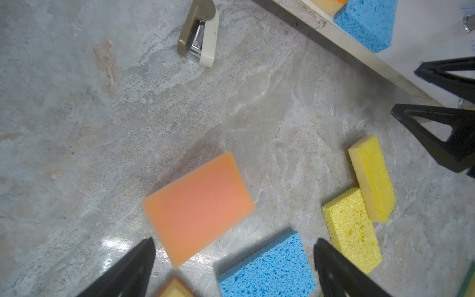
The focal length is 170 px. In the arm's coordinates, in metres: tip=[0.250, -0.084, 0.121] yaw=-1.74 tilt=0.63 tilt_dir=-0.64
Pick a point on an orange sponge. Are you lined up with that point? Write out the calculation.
Orange sponge: at (193, 209)
Spot straight below the gripper: (206, 212)
Offset right in the image ≈ -0.013 m
Offset up in the image ≈ 0.003 m
Image right, in the arm's axes = (cos(yaw), sin(yaw)) = (cos(-1.74), sin(-1.74)) = (-0.168, -0.986)
Image up, in the arm's axes = (-sin(yaw), cos(yaw)) = (0.986, -0.168)
Move = offset right * image right + offset up * image up = -0.013 * (-0.168, -0.986) + 0.003 * (0.986, -0.168) = (0.005, 0.012) m
Target = tip + move = (0.250, -0.084) + (0.005, 0.012) = (0.255, -0.072) m
Distance to move = sqrt(0.005^2 + 0.012^2) = 0.013 m
Lined up (within 0.02 m)? 0.013 < 0.02, so yes
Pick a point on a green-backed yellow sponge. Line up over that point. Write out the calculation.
Green-backed yellow sponge: at (347, 219)
Spot straight below the gripper: (206, 212)
Offset right in the image ≈ 0.218 m
Offset up in the image ≈ -0.031 m
Image right, in the arm's axes = (cos(yaw), sin(yaw)) = (cos(-1.74), sin(-1.74)) = (-0.168, -0.986)
Image up, in the arm's axes = (-sin(yaw), cos(yaw)) = (0.986, -0.168)
Move = offset right * image right + offset up * image up = 0.218 * (-0.168, -0.986) + (-0.031) * (0.986, -0.168) = (-0.067, -0.210) m
Target = tip + move = (0.250, -0.084) + (-0.067, -0.210) = (0.183, -0.294) m
Distance to move = sqrt((-0.067)^2 + (-0.210)^2) = 0.220 m
Lined up before the move (within 0.02 m)? 0.220 >= 0.02, so no
